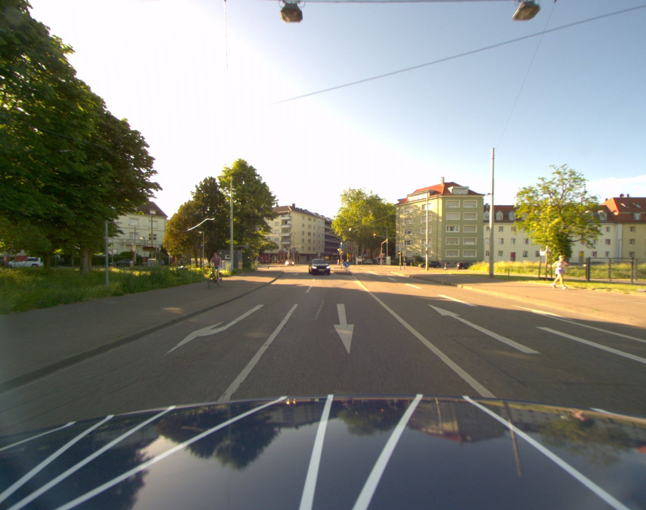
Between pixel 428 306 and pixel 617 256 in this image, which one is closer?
pixel 428 306

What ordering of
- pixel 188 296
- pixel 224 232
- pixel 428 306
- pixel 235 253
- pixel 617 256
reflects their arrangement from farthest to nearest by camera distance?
pixel 617 256
pixel 224 232
pixel 235 253
pixel 188 296
pixel 428 306

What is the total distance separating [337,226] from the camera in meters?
71.6

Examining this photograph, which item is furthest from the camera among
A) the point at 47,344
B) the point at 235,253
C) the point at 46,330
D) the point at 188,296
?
the point at 235,253

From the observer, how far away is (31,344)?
528 cm

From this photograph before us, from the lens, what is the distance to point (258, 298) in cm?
1191

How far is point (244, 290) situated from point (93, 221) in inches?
635

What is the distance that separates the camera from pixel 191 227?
34.0 metres

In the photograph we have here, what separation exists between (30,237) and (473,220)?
68637 millimetres

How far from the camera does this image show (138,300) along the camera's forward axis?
10291mm

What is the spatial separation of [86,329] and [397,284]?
56.5 ft

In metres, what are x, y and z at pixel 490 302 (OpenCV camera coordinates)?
(7.67, 2.20, 11.73)

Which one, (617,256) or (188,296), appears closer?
(188,296)

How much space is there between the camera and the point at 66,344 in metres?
5.32

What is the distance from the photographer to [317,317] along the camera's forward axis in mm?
7915

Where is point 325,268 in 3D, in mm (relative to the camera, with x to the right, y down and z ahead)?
(267, 1376, 26911)

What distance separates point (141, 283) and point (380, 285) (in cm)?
1377

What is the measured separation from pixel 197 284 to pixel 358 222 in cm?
5918

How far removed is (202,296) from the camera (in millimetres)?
11744

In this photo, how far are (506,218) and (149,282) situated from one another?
236ft

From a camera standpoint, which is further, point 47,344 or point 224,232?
point 224,232

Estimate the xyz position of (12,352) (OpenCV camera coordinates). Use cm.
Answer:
(-554, 176, 484)

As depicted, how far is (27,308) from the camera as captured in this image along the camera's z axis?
763 cm
